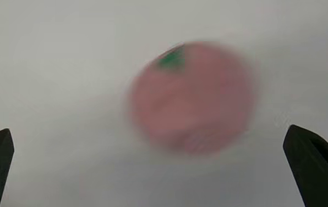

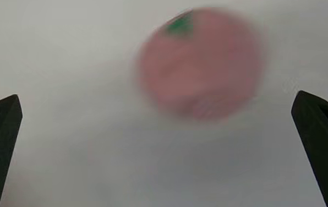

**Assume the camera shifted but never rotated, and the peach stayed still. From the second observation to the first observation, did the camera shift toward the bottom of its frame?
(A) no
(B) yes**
A

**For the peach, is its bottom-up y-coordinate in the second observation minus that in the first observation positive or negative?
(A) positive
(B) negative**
A

